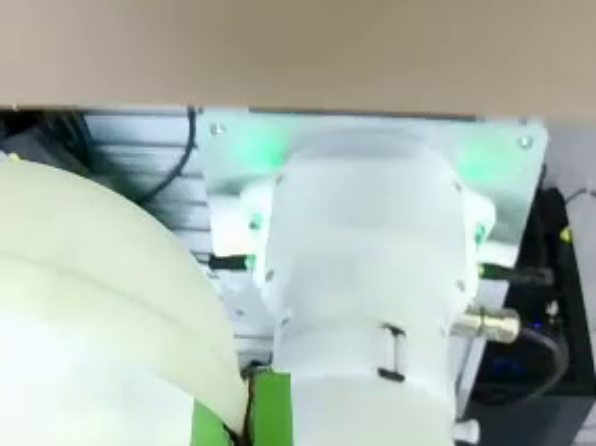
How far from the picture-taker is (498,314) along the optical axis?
1.851 ft

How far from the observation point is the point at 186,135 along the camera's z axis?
0.545 m

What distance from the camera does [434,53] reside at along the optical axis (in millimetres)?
302

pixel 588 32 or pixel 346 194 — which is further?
pixel 346 194

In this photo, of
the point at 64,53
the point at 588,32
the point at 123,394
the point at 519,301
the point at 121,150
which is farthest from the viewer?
the point at 519,301

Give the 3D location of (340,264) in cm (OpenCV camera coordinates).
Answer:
(2.5, 2.4, 45.5)

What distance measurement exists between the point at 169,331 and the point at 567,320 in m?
1.344

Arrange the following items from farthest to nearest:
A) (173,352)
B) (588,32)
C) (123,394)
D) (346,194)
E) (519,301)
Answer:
(519,301) > (346,194) > (588,32) > (123,394) > (173,352)

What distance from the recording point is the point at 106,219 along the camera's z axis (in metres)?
0.127

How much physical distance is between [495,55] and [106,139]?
0.338m

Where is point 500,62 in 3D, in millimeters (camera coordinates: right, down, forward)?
(83, -65, 302)

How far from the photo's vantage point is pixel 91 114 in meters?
0.539

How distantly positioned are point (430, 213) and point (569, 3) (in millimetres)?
226

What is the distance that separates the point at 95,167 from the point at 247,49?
301 millimetres

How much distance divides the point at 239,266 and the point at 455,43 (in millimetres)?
320

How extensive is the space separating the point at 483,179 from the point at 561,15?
25.0 centimetres

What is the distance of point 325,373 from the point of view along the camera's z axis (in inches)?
16.29

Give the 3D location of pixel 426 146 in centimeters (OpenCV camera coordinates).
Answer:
(8.7, -5.1, 51.0)

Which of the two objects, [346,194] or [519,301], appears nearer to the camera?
[346,194]

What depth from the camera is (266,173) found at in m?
0.548

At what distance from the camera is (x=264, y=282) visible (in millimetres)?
499

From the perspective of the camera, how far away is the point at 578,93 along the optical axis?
30.9 centimetres
